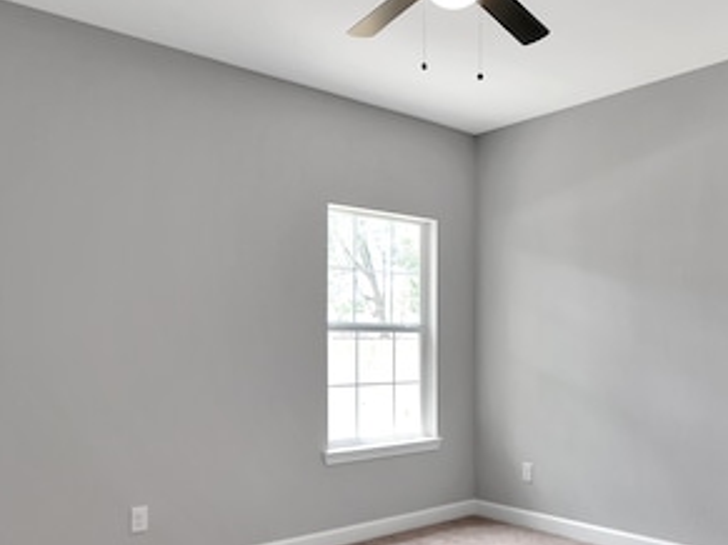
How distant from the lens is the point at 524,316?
4.56 m

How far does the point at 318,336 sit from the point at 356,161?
106cm

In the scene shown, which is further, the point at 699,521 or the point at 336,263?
the point at 336,263

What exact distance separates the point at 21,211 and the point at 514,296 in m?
2.76

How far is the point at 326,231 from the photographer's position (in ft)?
14.0

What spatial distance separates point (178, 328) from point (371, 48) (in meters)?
1.64

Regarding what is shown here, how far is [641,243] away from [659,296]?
1.03 feet

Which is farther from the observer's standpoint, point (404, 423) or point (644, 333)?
point (404, 423)

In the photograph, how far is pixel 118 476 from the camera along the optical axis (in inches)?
137

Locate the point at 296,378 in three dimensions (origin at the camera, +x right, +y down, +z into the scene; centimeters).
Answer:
(-35, 60, 409)

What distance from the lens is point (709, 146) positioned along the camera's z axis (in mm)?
3653

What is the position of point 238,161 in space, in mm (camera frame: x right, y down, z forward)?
(-621, -560, 3984)

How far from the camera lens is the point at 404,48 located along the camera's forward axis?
11.9 feet

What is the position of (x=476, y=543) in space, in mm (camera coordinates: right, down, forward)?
(658, 1573, 4068)

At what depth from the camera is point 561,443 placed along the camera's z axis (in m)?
4.24

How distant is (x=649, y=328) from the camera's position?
383 cm

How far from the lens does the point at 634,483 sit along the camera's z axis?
3.81 metres

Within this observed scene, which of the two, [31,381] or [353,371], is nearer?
[31,381]

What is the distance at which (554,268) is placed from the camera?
14.5ft

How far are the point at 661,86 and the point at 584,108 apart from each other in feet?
1.68

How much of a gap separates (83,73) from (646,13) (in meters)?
2.50
